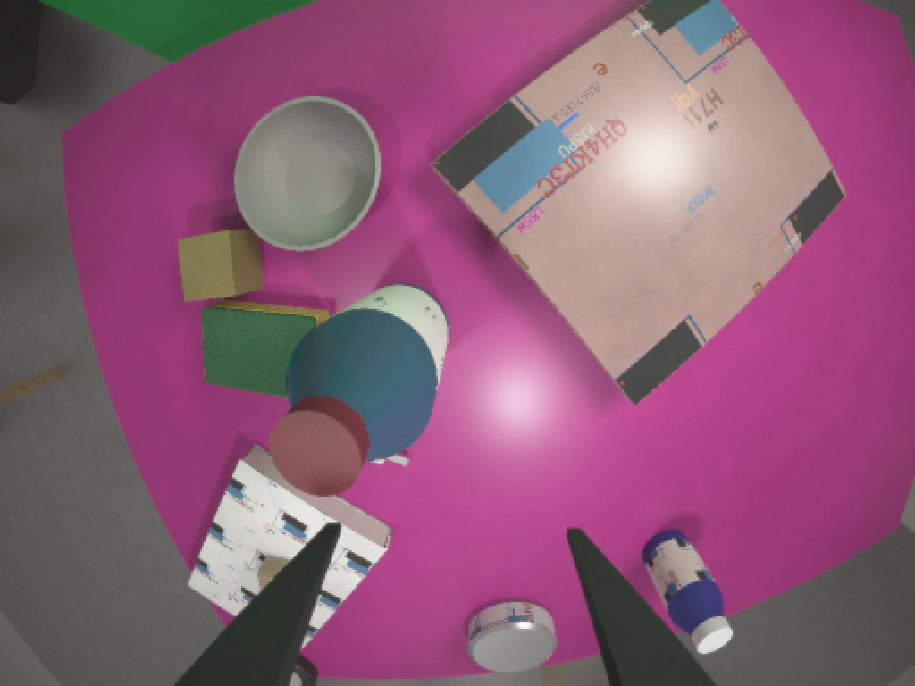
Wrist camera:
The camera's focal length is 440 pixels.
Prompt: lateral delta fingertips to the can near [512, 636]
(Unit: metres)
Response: Right 0.050 metres

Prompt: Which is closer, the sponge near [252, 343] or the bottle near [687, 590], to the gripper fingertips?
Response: The sponge

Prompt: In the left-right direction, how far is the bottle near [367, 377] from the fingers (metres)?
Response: Left 0.031 metres

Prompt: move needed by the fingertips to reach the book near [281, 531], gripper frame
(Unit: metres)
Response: Left 0.146 metres, then down 0.127 metres, then forward 0.144 metres

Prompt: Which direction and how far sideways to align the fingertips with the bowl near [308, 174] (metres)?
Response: Left 0.104 metres

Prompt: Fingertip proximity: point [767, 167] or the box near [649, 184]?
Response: The box near [649, 184]

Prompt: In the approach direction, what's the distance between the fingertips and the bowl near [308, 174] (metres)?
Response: ~0.172 metres

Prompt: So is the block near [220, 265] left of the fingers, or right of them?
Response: Left

